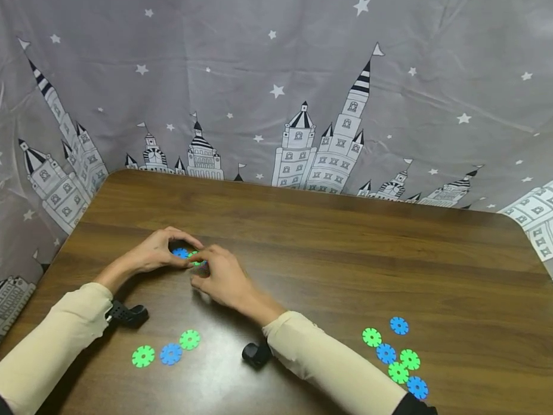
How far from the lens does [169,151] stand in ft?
2.116

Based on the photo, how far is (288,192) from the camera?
2.328ft

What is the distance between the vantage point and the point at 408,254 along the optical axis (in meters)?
0.624

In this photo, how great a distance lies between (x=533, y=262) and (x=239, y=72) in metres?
0.756

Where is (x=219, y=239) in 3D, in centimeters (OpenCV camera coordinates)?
(-11.7, 7.4, 58.5)

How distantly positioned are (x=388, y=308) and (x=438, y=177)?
1.054 ft

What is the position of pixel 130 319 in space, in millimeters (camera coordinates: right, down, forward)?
(-222, 188, 428)

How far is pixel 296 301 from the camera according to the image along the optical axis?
0.523 metres

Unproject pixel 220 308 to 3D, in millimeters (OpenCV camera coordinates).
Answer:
(-97, 194, 495)

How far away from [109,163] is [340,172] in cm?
53.7

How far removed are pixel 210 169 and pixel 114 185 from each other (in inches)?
8.45

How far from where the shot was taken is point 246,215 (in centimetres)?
63.4

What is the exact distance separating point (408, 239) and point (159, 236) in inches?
20.49

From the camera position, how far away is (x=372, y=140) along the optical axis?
0.594m

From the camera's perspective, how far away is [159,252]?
18.74 inches

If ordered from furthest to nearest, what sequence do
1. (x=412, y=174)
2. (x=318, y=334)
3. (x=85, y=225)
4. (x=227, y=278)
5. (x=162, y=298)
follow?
(x=412, y=174)
(x=85, y=225)
(x=162, y=298)
(x=227, y=278)
(x=318, y=334)

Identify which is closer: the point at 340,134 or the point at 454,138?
the point at 454,138

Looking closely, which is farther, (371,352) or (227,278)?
(371,352)

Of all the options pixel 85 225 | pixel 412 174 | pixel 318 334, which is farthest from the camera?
pixel 412 174

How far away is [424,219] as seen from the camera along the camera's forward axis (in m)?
0.701

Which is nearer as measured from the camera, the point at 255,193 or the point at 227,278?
the point at 227,278

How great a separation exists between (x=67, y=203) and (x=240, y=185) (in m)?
0.353

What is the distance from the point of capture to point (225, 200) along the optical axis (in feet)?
2.140
